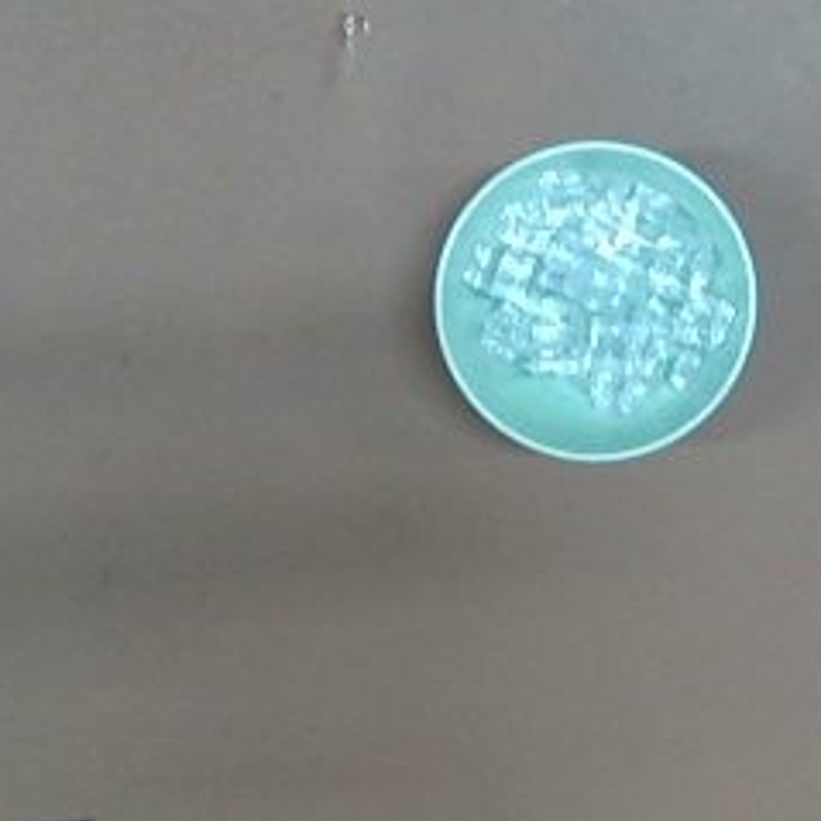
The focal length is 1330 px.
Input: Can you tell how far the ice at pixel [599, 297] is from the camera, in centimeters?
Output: Around 58.6 cm.
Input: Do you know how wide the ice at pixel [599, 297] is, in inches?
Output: Around 4.3 in.
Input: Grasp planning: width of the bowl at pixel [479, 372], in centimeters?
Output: Around 14.0 cm.
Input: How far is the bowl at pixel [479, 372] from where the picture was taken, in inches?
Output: Around 22.9 in.
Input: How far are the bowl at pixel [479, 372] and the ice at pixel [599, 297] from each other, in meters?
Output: Around 0.062 m.
